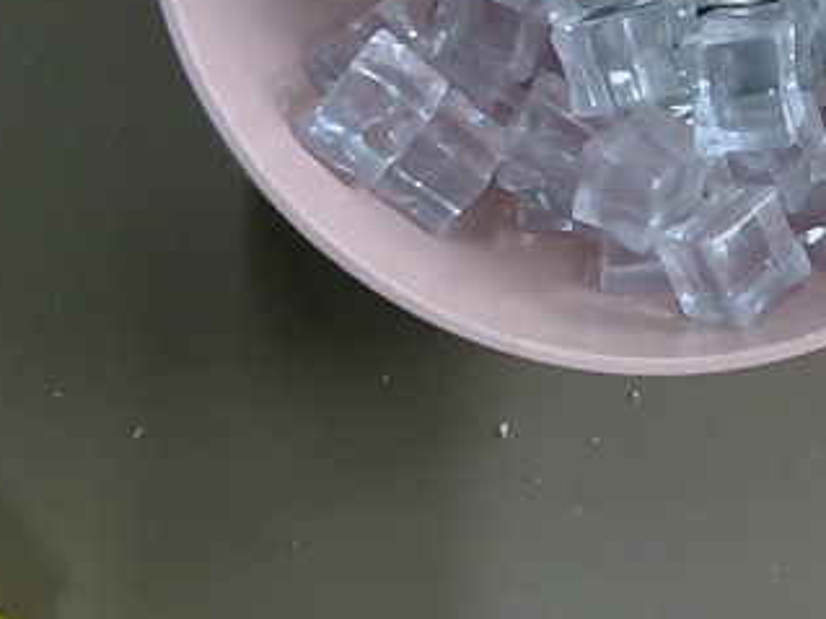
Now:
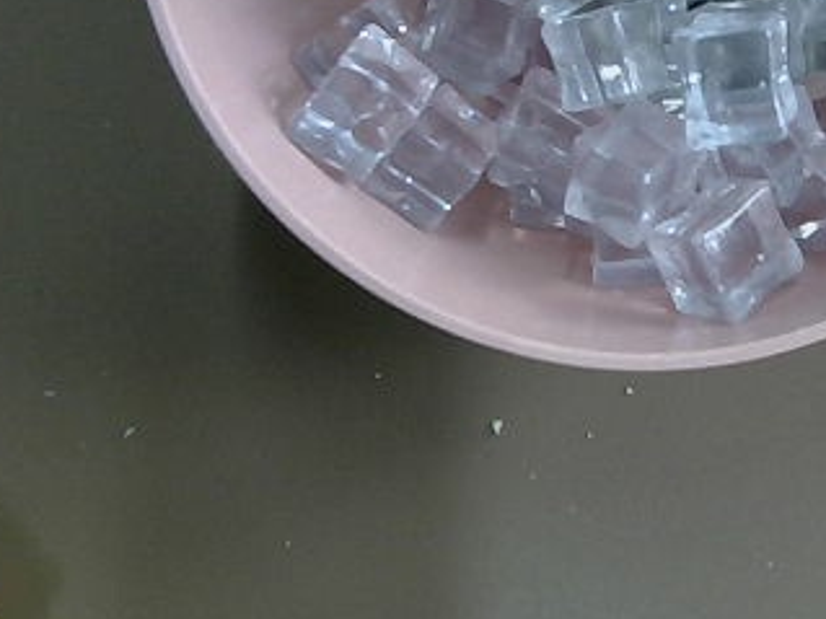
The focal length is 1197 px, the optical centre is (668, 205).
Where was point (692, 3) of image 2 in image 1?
[701, 10]
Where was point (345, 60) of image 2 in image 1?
[356, 65]
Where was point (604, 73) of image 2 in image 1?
[614, 79]
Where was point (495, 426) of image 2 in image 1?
[502, 429]
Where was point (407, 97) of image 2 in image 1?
[417, 101]
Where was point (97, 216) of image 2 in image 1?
[106, 218]
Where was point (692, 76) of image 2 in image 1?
[701, 82]
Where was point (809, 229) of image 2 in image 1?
[816, 234]
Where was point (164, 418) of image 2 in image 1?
[172, 420]
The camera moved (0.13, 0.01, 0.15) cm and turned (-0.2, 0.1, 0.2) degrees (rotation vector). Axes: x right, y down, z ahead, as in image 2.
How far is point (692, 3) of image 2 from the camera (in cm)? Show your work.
In image 1: (701, 10)
Lens distortion: small
Corrected for the turn = (701, 10) rotated by (0.2, -0.1, -0.2) degrees = (698, 6)
Shift in x = 698 - 692 = 6 px, too small to triangulate
Depth by eye ≈ 25.1 cm
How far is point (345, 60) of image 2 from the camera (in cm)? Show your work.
In image 1: (356, 65)
Lens distortion: small
Corrected for the turn = (356, 65) rotated by (0.2, -0.1, -0.2) degrees = (353, 62)
Shift in x = 353 - 345 = 8 px, too small to triangulate
Depth by eye ≈ 26.3 cm
